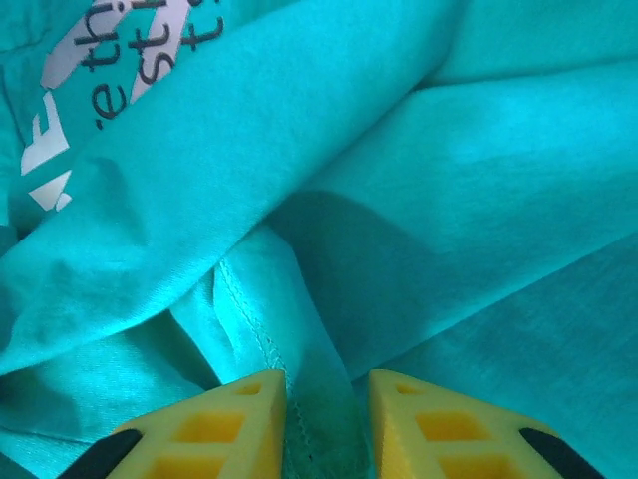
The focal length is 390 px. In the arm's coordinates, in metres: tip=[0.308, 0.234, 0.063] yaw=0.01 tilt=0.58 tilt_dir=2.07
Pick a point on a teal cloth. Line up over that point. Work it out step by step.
Teal cloth: pixel (357, 187)
Where the gripper would land: (326, 388)
Offset right in the picture: about 0.001 m
Offset up in the picture: about 0.055 m
Picture right, in the arm's axes = (cos(yaw), sin(yaw)) = (cos(0.01), sin(0.01)) = (1.000, 0.010)
Picture up, in the arm's axes = (-sin(yaw), cos(yaw)) = (-0.010, 1.000)
Move = offset right * picture right + offset up * picture up = 0.001 * (1.000, 0.010) + 0.055 * (-0.010, 1.000) = (0.000, 0.055) m
New position = tip + move = (0.308, 0.234) + (0.000, 0.055) = (0.308, 0.289) m
Length of the move = sqrt(0.000^2 + 0.055^2) = 0.055 m
Already lined up (within 0.02 m)? 0.055 >= 0.02, so no
